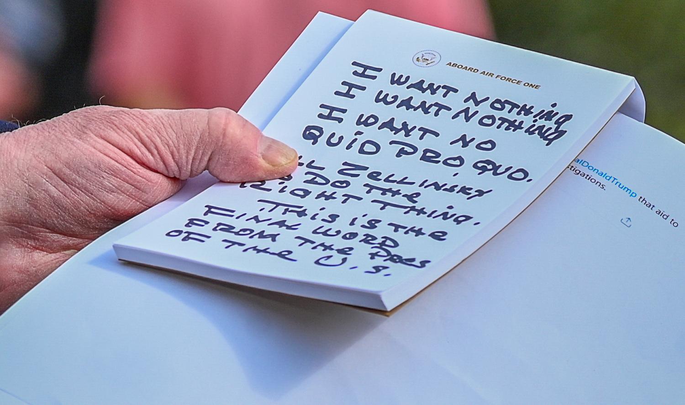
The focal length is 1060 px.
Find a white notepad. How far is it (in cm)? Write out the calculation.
Location: (390, 164)
Endpoints: (123, 258), (628, 77)
Apparent span = sqrt((628 - 123)^2 + (258 - 77)^2) = 536 px
Real span: about 18.5 cm
Distance from the camera = focal length * real span / apparent span = 1060 * 18.5 / 536 = 36.6 cm
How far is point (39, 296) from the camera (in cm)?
33.7
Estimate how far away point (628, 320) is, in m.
0.335
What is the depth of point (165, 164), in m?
0.381
